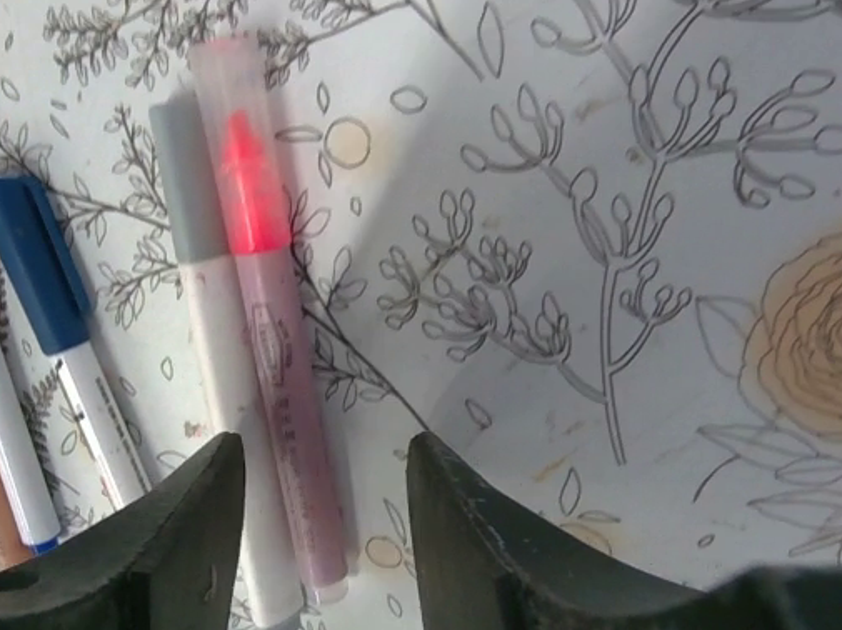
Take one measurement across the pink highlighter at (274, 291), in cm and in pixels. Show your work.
True span ~ 12.3 cm
Edges: (220, 38), (340, 597)
Apparent span = sqrt((340 - 220)**2 + (597 - 38)**2) = 572 px
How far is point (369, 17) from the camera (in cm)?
12.8
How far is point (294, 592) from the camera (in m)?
0.17
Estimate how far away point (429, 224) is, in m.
0.14
